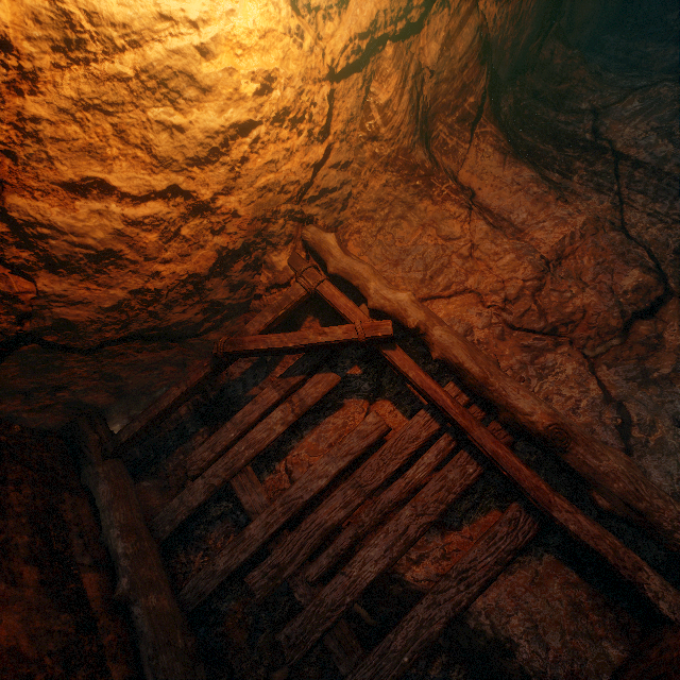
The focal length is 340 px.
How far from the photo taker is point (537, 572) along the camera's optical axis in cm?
257

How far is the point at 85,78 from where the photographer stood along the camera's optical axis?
214 centimetres

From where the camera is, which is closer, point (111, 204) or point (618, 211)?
point (111, 204)

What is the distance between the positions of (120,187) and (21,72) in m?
0.79

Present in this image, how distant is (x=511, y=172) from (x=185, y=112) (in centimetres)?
384

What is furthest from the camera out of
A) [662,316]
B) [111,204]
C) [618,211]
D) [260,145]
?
[618,211]

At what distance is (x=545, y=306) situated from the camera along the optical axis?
12.4ft

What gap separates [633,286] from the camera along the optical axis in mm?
3754

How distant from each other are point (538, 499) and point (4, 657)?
12.1ft

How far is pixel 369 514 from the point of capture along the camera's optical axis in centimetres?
294

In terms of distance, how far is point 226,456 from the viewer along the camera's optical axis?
3453 mm

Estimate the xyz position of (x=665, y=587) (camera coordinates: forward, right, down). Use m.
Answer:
(2.16, 2.07, 1.57)

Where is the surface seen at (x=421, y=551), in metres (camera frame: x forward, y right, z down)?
(2.80, 0.67, 1.75)

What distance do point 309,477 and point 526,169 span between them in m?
4.53

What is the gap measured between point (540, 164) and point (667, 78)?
2.26 m

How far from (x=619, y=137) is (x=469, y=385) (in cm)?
436

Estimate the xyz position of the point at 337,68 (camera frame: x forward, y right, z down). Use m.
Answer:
(3.27, -0.03, -2.61)

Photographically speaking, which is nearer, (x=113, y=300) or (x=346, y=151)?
(x=113, y=300)

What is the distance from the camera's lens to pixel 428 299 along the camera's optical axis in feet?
13.6

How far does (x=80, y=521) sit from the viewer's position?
3.29 meters

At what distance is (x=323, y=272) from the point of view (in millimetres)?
4289

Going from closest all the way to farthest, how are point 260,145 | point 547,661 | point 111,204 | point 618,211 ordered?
point 547,661 → point 111,204 → point 260,145 → point 618,211

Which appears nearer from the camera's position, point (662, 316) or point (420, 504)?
point (420, 504)
